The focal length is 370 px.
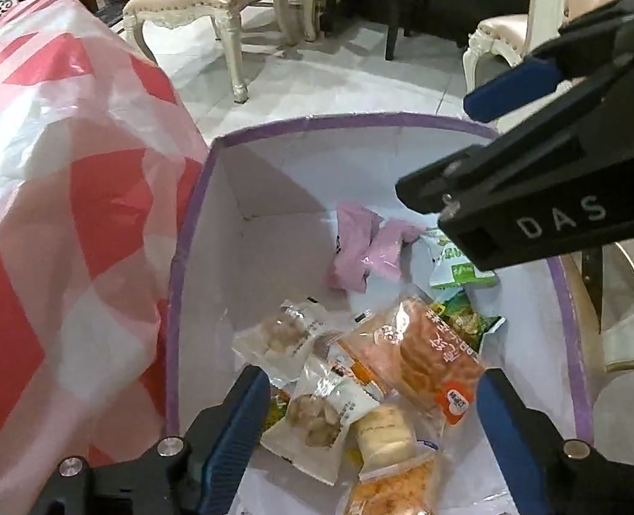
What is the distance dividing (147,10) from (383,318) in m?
1.423

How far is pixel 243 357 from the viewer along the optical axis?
0.300 m

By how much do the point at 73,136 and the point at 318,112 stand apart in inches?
47.50

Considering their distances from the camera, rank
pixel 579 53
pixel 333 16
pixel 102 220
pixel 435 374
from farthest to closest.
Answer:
pixel 333 16
pixel 435 374
pixel 102 220
pixel 579 53

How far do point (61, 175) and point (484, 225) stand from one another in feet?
0.494

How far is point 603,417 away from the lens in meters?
0.661

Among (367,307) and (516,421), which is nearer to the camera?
(516,421)

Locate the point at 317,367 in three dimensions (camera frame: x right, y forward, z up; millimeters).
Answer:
(-1, 286, -86)

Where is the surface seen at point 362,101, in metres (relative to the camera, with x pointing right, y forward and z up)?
(0.152, 1.264, 0.564)

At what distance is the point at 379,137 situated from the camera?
0.985 feet

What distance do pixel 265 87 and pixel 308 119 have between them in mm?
1216

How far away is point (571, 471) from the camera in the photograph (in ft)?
0.178

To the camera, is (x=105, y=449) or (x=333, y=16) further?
(x=333, y=16)

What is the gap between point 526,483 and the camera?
60mm

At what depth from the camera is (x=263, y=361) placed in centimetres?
29.4

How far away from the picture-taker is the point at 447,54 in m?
1.448

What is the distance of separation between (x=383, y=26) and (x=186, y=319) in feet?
6.148

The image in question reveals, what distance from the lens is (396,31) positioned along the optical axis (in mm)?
1323

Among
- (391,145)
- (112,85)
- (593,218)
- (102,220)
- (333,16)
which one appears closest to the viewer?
(593,218)

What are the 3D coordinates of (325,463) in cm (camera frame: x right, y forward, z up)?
(0.2, 24.6, -15.1)

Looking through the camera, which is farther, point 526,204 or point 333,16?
point 333,16

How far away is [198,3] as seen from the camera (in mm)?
1005

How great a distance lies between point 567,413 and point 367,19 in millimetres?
1965
